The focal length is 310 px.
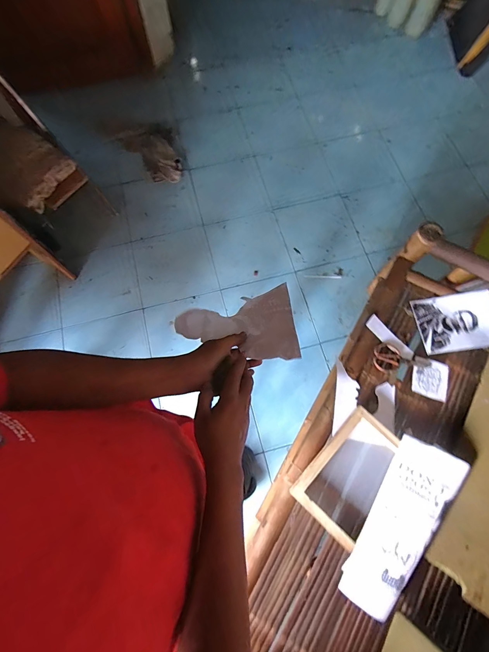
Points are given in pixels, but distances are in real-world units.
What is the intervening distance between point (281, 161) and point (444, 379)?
58.64 inches

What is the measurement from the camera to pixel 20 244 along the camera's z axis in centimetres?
120.0

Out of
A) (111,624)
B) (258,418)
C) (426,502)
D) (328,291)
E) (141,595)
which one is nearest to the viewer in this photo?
(111,624)

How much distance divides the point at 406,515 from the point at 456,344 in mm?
620

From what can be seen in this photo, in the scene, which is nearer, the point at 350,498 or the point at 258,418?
the point at 350,498

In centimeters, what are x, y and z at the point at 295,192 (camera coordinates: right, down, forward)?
(29.4, -77.7, 179.0)

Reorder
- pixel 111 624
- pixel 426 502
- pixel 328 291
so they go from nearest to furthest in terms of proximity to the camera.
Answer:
1. pixel 111 624
2. pixel 426 502
3. pixel 328 291

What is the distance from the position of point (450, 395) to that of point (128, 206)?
174.1 cm

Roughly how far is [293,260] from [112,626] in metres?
1.546

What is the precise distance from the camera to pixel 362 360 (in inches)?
43.86

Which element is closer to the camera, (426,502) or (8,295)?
(426,502)

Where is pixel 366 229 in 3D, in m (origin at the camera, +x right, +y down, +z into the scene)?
(0.667, -0.527, 1.683)

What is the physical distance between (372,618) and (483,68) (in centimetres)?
282.1

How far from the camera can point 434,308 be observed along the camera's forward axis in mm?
1186

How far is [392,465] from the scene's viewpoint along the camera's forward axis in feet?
3.149

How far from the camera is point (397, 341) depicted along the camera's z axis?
3.659ft

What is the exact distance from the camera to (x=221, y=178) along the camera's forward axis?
5.817 ft

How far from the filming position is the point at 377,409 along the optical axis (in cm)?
106.3

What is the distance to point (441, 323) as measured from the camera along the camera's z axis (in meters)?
1.167

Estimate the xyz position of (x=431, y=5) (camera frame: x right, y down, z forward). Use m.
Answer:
(1.133, -1.937, 1.859)

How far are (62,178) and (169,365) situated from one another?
3.964 ft

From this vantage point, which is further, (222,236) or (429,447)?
(222,236)

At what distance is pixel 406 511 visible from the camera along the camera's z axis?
90.0cm
